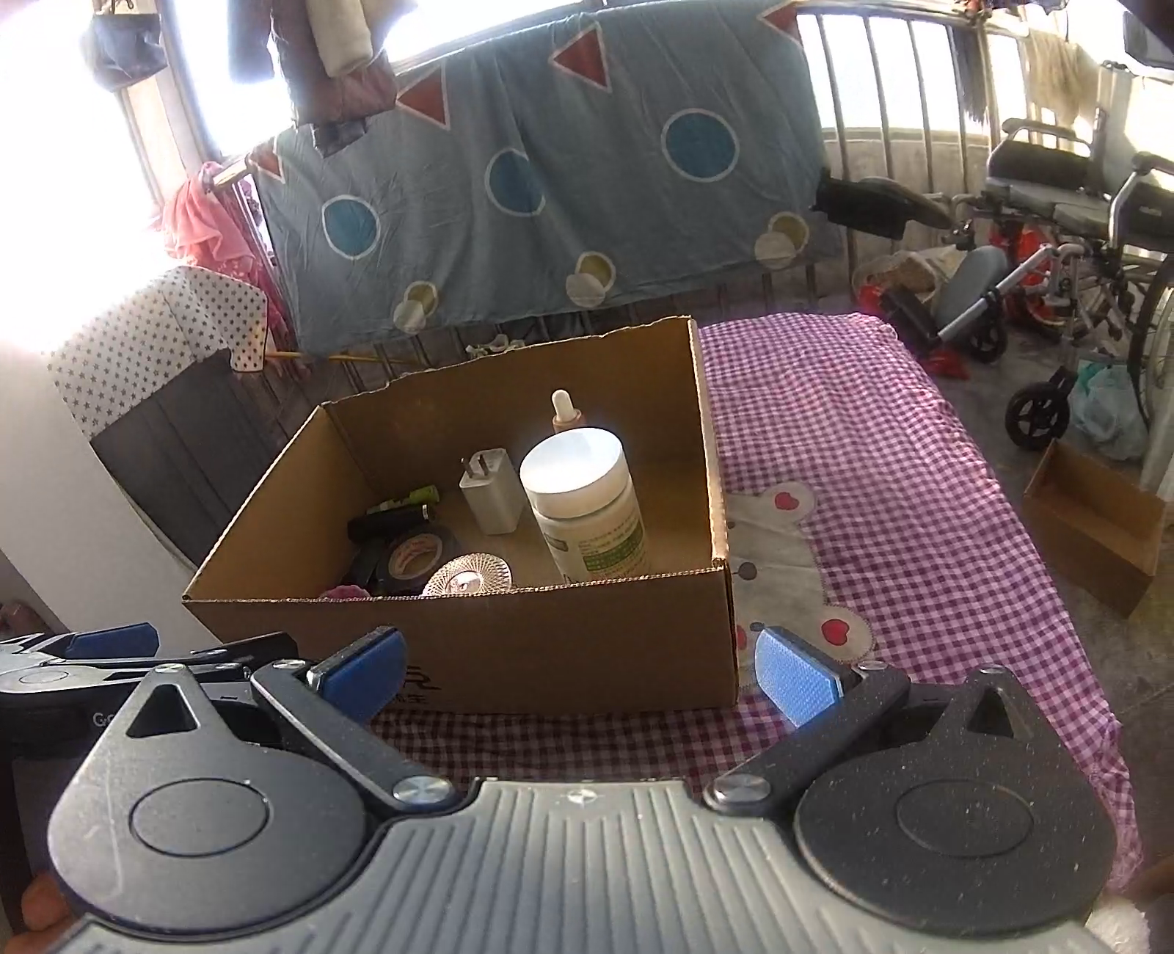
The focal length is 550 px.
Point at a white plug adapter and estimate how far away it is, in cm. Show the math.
Pixel: (490, 490)
Edge pixels: (478, 452), (505, 534)
Apparent size = √((505 − 478)² + (534 − 452)²) = 86 px
Actual size ≈ 6.2 cm
Distance = focal length × actual size ÷ apparent size = 550 × 6.2 ÷ 86 = 39.7 cm
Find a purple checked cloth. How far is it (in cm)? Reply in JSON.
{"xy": [918, 500], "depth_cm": 31.1}
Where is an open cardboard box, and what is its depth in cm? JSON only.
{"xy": [573, 646], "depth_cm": 22.3}
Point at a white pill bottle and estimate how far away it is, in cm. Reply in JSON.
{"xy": [588, 500], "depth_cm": 24.6}
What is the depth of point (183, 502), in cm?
97.2
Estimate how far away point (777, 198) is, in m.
1.258
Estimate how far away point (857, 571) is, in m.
0.289
